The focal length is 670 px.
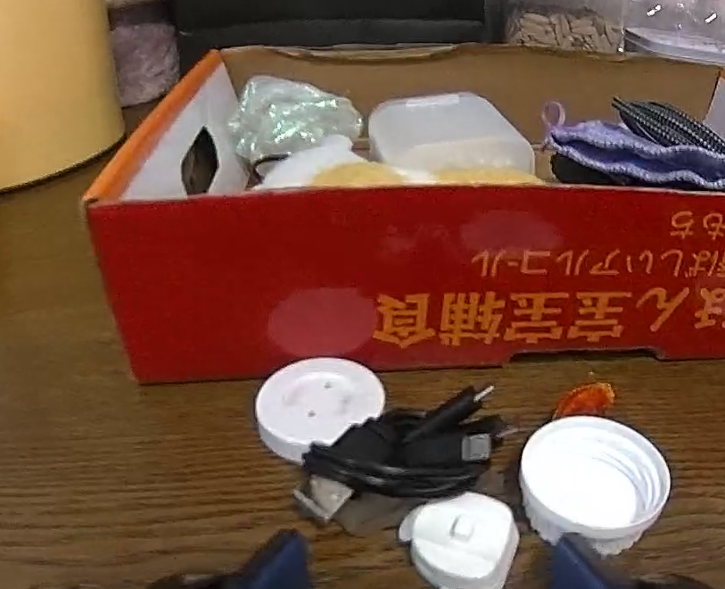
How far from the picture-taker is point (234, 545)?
0.558ft

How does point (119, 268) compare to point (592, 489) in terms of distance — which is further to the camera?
point (119, 268)

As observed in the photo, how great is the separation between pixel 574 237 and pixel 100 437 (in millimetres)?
167

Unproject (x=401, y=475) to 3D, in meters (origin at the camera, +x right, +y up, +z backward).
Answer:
(0.010, -0.047, -0.168)

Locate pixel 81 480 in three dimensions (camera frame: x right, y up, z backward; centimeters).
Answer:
(-9.1, -5.6, -19.2)

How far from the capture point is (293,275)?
20.3cm

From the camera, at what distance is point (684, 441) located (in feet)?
0.636

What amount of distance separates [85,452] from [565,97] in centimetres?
34.3

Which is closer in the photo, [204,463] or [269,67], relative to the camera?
[204,463]

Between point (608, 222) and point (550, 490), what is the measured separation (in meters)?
0.084

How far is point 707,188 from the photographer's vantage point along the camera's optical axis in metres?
0.224

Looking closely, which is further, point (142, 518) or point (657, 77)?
point (657, 77)

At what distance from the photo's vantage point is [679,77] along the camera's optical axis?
385 millimetres

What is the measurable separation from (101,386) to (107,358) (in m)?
0.017

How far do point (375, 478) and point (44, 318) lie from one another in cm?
18.6

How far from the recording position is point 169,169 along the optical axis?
0.260 metres

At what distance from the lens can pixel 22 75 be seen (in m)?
0.379

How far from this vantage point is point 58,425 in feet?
0.705

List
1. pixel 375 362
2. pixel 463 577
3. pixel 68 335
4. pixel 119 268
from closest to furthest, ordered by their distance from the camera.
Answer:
pixel 463 577 → pixel 119 268 → pixel 375 362 → pixel 68 335

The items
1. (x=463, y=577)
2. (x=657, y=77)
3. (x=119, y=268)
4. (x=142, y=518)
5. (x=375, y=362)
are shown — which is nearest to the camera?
(x=463, y=577)

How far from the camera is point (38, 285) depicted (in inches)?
11.81

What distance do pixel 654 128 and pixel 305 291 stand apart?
181 millimetres

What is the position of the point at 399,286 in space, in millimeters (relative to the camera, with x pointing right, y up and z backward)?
(11, 2, -207)
